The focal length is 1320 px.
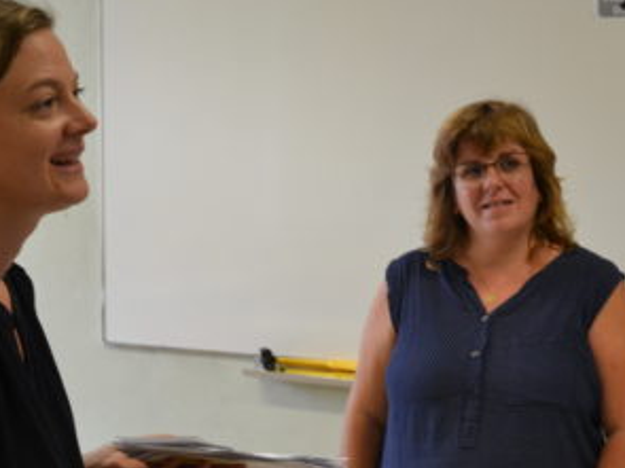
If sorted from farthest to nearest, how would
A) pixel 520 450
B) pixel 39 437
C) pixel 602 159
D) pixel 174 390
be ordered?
pixel 174 390
pixel 602 159
pixel 520 450
pixel 39 437

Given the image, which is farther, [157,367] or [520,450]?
[157,367]

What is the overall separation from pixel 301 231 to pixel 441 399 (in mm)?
1539

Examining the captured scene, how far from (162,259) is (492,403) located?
6.51 feet

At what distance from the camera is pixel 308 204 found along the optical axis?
3.99 metres

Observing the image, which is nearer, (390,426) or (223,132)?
(390,426)

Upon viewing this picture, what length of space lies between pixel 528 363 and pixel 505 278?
21cm

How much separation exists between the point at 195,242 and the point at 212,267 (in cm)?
10

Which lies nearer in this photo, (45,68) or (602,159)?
(45,68)

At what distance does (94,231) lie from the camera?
4.41 m

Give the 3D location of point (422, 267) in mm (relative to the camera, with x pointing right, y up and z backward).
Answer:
(227, -70, -2707)

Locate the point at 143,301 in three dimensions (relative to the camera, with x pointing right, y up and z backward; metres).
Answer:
(-0.55, -0.22, -4.32)

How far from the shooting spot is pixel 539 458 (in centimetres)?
246

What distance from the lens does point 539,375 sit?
2.48 meters

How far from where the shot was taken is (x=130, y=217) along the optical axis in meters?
4.33

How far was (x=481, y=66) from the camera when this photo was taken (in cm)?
371

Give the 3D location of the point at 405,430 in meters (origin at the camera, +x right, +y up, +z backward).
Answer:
(0.18, -0.39, -2.59)

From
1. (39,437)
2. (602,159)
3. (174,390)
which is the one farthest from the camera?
(174,390)

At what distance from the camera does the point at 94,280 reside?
4418mm

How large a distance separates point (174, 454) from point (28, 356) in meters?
0.33

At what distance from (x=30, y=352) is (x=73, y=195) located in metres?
0.19

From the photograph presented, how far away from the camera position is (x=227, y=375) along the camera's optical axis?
4186 mm

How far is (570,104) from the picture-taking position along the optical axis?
359 centimetres
